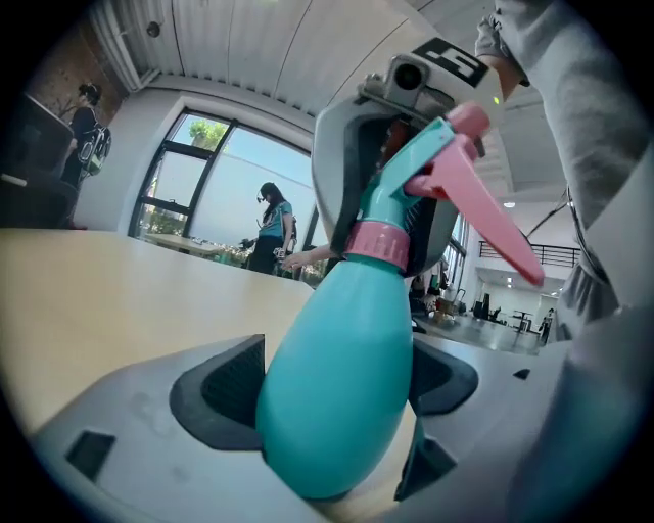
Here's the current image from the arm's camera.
Estimate depth: pixel 457,244. Roughly is fine.
=> 4.8 meters
Can you tell how far pixel 453,253 is from the camera? Roughly is fine.
=> 4.8 meters
Pixel 299,226 and pixel 451,246: distance? Roughly is fine.
=> 5.3 meters
What distance is pixel 451,246 from the camera at? Roughly is fine.
=> 4.7 meters
Pixel 217,209 to pixel 458,241, how far? Roughly is fine.
=> 7.0 meters
